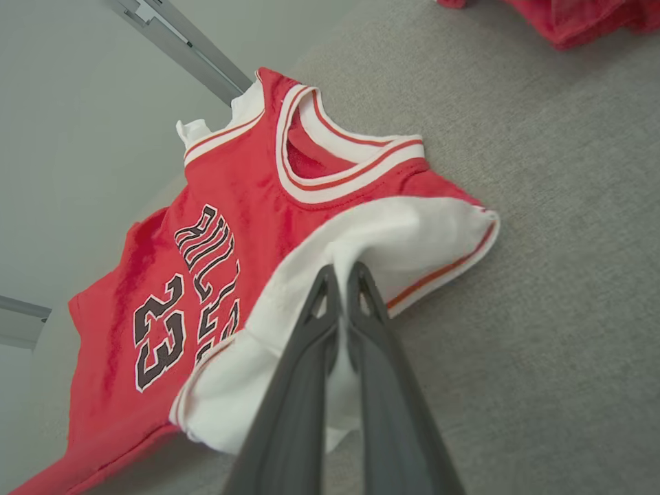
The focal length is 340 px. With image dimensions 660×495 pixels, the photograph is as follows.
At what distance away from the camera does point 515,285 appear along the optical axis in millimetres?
144

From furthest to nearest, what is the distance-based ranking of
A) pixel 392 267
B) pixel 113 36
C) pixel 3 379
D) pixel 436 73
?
pixel 3 379
pixel 113 36
pixel 436 73
pixel 392 267

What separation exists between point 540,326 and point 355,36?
0.962 ft

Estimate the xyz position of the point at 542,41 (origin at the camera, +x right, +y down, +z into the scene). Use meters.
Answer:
(0.116, -0.113, 0.181)

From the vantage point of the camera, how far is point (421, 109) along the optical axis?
0.214 metres

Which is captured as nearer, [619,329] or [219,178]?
[619,329]

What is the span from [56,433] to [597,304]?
1.710 ft

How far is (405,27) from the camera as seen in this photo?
0.264 meters

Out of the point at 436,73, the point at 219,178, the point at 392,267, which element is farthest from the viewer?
the point at 219,178

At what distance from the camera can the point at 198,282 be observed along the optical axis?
11.07 inches

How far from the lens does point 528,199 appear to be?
154 mm

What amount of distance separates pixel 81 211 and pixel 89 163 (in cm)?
16.1

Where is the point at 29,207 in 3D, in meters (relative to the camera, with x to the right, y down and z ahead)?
(-0.735, -0.098, 0.807)

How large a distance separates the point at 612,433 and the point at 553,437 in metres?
0.019

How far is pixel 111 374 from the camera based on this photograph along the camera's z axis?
0.319 m

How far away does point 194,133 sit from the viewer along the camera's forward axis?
0.380m

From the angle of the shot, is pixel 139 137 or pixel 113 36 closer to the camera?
pixel 113 36

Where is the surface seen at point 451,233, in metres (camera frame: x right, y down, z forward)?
(0.041, -0.005, 0.116)

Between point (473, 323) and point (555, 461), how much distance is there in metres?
0.056

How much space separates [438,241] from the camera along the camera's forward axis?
0.374 ft

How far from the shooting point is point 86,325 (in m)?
0.385

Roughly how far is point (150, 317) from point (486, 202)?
29.5 cm

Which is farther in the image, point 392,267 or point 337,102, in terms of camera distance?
point 337,102
